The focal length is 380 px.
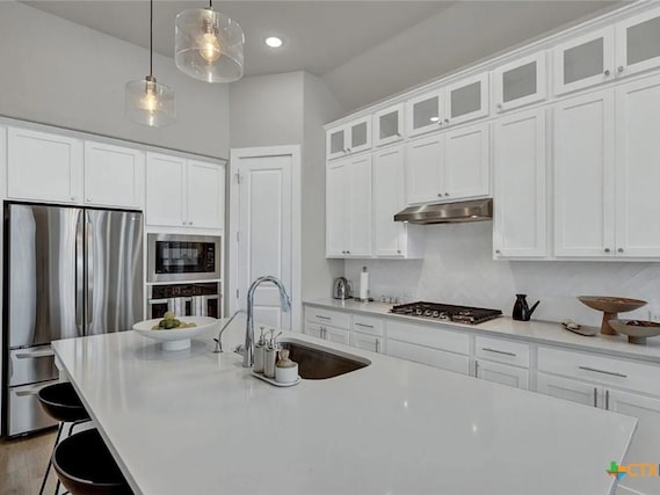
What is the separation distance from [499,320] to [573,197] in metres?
1.00

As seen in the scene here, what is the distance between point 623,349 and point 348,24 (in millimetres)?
3045

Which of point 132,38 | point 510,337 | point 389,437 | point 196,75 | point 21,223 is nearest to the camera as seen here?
point 389,437

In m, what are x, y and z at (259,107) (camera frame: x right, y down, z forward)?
(-0.76, -1.51, 4.11)

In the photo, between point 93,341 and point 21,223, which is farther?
point 21,223

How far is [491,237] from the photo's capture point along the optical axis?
312 cm

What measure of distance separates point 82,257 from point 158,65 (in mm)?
2002

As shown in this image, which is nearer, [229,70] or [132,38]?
[229,70]

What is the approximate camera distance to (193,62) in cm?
189

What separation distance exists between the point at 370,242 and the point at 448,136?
1.20 metres

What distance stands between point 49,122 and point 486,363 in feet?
12.4

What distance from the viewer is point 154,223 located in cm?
367

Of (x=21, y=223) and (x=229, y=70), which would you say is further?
(x=21, y=223)

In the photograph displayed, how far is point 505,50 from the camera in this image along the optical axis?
3.07 meters

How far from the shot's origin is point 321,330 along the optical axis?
374cm

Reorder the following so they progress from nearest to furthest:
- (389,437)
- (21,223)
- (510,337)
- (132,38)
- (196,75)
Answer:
(389,437) → (196,75) → (510,337) → (21,223) → (132,38)

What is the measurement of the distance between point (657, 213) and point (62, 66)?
437 centimetres

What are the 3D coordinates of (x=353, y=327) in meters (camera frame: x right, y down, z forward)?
(0.21, 0.72, 3.44)

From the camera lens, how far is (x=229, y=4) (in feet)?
9.66

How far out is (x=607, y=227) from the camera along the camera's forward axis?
224cm

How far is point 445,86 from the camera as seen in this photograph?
3.08 metres

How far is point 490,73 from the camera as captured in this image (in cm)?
280

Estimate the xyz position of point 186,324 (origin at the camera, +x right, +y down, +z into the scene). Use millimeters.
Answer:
(-785, 418, 2089)
